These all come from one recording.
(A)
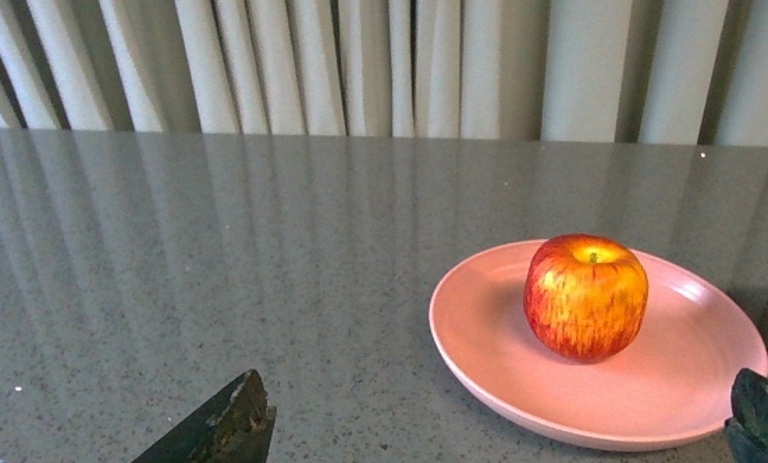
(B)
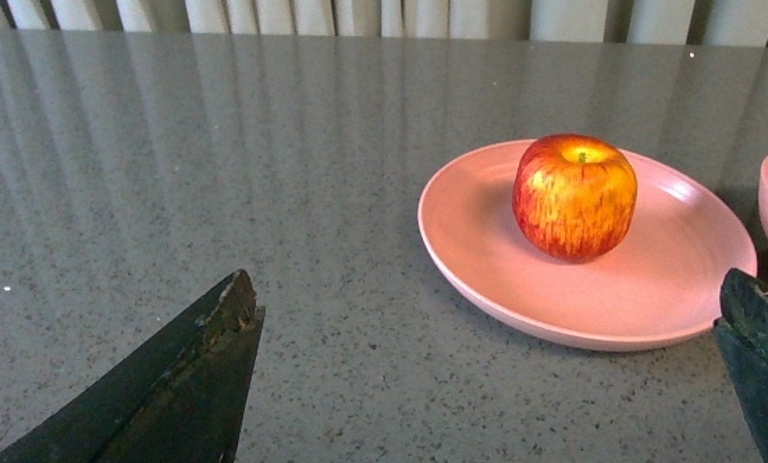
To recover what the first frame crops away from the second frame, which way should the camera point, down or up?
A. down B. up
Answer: A.
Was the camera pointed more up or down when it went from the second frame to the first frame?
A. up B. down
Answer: A.
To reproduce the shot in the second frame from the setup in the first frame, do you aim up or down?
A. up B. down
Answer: B.
